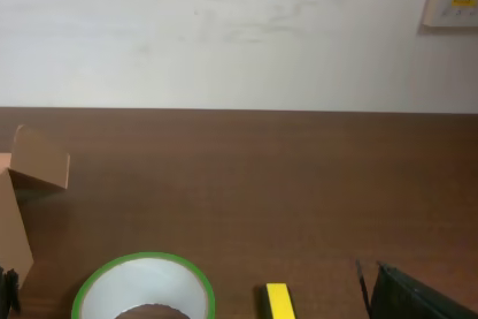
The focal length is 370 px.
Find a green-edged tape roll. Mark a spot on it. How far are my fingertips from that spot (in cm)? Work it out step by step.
Where the fingertips would meet: pixel (190, 284), depth: about 9.5 cm
Green-edged tape roll: pixel (141, 279), depth: about 27.3 cm
Ahead = object depth - fingertip depth = 27.3 - 9.5 = 17.8 cm
Right of the fingertips: about -3.6 cm
Down from the fingertips: about 6.2 cm
Straight-line distance = sqrt(ahead^2 + right^2 + down^2) = sqrt(17.8^2 + (-3.6)^2 + 6.2^2) = 19.2 cm
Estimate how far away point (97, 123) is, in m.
0.57
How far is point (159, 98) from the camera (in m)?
0.62
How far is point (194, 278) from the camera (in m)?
0.25
